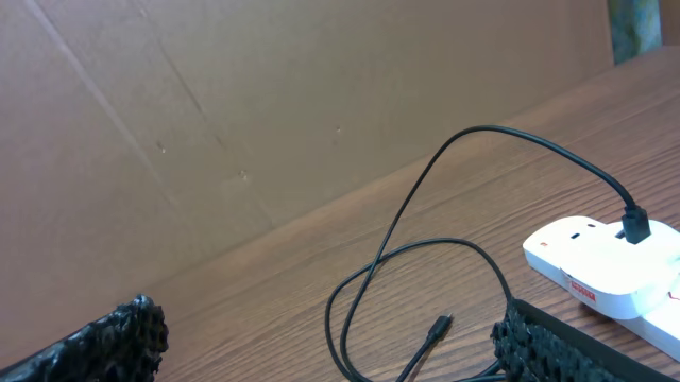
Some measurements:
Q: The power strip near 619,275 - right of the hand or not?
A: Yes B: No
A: A
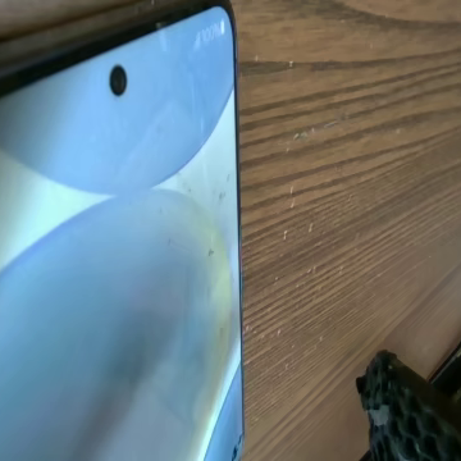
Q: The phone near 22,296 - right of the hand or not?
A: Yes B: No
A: B
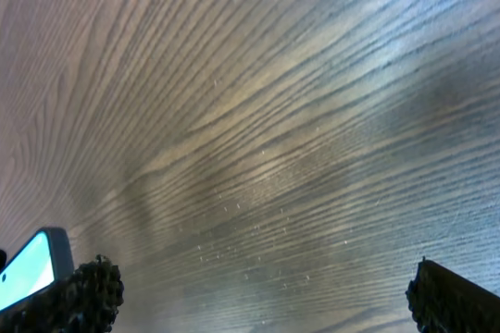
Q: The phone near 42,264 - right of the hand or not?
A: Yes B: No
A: B
